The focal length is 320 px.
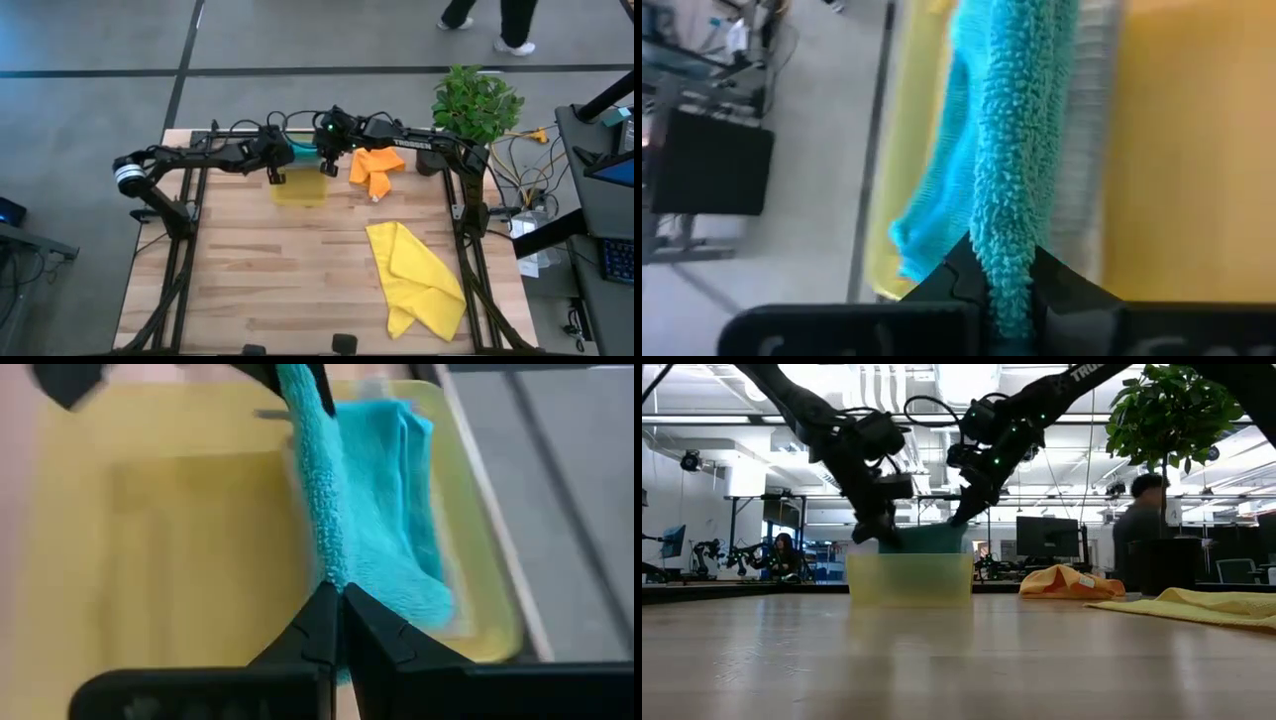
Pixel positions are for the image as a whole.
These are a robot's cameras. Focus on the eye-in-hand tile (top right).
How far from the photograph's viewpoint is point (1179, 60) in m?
0.157

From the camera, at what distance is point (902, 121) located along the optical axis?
0.245 meters

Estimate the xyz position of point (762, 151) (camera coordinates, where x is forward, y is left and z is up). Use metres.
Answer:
(2.000, 1.246, 0.185)

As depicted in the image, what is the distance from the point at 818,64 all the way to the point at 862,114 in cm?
61.1

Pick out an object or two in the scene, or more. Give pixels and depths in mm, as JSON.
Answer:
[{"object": "grey cloth", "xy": [1093, 129], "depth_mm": 158}, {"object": "teal towel", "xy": [1014, 148], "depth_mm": 83}]

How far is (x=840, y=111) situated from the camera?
6.045 ft

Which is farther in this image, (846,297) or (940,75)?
(846,297)

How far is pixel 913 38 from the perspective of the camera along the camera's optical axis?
0.245m

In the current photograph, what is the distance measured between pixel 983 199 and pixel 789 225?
222.3cm

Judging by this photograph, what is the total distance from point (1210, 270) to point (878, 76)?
1.735m

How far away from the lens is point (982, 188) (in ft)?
0.273

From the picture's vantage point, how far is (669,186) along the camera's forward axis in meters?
1.619

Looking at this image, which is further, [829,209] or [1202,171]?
[829,209]

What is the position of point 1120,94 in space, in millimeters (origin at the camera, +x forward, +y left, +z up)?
(171, -85, 47)

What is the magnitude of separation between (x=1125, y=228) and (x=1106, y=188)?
2.3cm

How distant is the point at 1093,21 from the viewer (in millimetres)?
159

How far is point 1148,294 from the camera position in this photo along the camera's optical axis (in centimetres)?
15.5

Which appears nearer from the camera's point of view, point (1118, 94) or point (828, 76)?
point (1118, 94)
